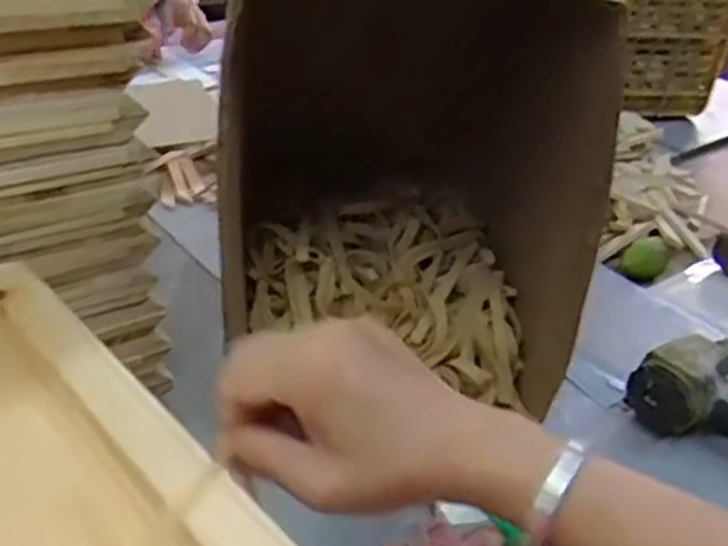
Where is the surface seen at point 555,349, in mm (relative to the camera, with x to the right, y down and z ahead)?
(159, 63, 691)

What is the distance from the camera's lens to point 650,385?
0.72 metres

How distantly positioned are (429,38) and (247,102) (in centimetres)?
15.0

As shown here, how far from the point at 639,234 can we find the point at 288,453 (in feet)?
2.57

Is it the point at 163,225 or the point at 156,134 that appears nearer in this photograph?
the point at 163,225

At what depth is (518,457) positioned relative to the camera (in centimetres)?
36.2

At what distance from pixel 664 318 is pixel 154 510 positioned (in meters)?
0.68

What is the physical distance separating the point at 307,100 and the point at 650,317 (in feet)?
1.49

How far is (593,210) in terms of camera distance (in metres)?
0.61

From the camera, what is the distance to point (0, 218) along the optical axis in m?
0.58

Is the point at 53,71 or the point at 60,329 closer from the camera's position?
the point at 60,329

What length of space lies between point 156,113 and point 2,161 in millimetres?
774

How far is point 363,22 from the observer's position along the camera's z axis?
22.79 inches

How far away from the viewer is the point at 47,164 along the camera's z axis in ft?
1.90

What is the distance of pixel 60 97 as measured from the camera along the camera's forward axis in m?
0.56

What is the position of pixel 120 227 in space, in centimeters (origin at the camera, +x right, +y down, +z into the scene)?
(-18.4, -3.5, 62.8)

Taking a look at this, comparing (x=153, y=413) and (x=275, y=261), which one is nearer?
(x=153, y=413)

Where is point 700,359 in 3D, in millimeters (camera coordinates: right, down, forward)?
(299, 76, 736)

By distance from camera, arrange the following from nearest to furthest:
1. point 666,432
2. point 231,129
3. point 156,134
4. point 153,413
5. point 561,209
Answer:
point 153,413 → point 231,129 → point 561,209 → point 666,432 → point 156,134

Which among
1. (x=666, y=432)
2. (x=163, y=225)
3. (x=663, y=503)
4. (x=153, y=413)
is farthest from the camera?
(x=163, y=225)

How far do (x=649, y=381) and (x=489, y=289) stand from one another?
0.519 feet

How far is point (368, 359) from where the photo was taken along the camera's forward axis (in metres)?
0.36

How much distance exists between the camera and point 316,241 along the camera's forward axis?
2.544ft
